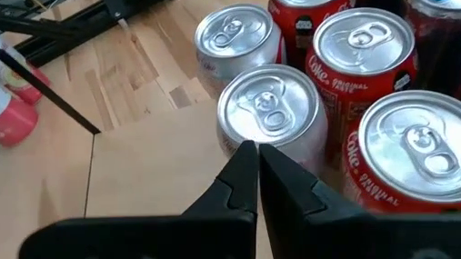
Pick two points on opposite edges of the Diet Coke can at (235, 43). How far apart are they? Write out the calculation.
Real size ≈ 5.7 cm
Edges: (198, 63), (274, 23)
Apparent size = sqrt((274 - 198)^2 + (63 - 23)^2) = 86 px
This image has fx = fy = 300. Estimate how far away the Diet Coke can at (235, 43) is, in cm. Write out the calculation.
Depth = focal length * real size / apparent size = 300 * 5.7 / 86 = 19.9 cm
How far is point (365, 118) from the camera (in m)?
0.141
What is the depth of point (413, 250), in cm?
3.6
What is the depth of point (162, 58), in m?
0.458
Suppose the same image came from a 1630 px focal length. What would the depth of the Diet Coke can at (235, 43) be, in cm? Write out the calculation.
Depth = focal length * real size / apparent size = 1630 * 5.7 / 86 = 108.0 cm
